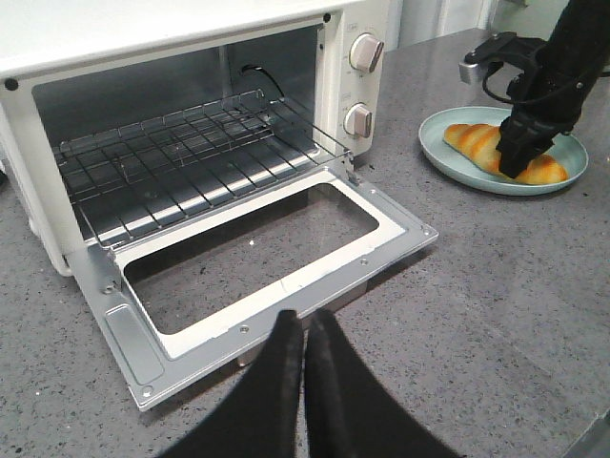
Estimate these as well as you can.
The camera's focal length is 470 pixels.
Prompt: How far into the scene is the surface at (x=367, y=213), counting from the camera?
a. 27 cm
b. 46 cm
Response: b

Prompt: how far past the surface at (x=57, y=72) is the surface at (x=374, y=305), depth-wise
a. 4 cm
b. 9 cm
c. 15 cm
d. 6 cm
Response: b

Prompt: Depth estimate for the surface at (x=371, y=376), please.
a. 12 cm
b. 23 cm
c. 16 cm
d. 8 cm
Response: d

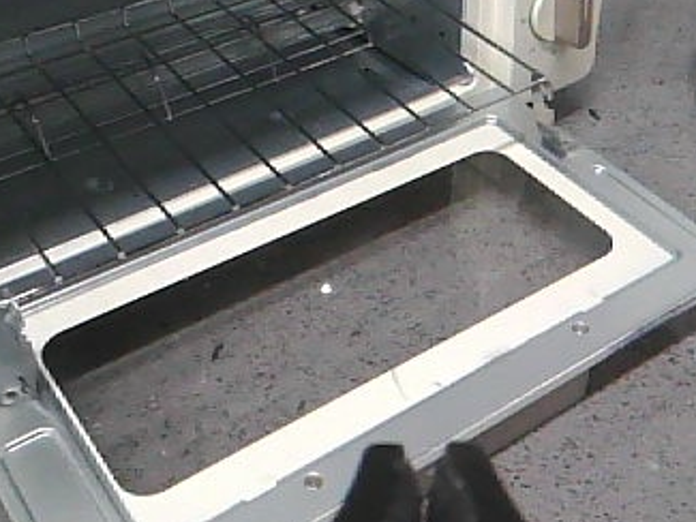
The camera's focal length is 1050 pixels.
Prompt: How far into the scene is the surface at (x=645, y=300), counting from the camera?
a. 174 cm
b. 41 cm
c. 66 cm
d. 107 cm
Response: b

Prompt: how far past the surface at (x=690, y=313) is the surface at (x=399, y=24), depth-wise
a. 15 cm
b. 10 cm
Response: b

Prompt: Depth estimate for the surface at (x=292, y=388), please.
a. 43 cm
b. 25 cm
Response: a

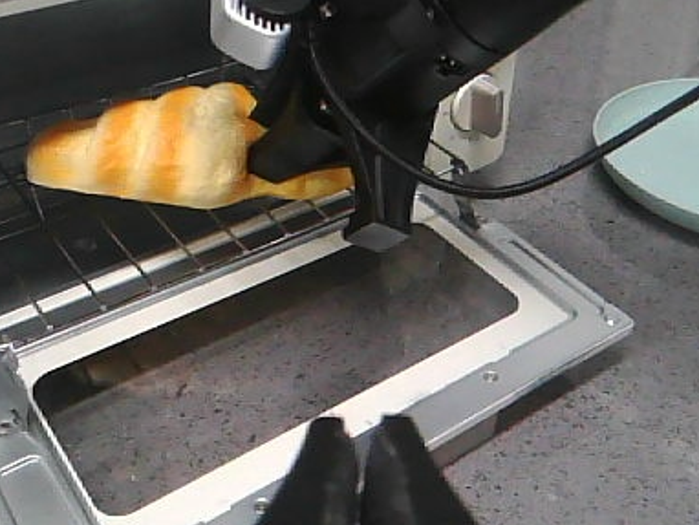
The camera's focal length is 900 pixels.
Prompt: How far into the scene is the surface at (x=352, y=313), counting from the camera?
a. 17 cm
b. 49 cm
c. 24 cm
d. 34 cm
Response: b

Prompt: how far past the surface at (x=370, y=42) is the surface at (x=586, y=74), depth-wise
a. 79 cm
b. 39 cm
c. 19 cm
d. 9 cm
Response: b

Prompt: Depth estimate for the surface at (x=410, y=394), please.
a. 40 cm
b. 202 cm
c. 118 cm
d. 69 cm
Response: a

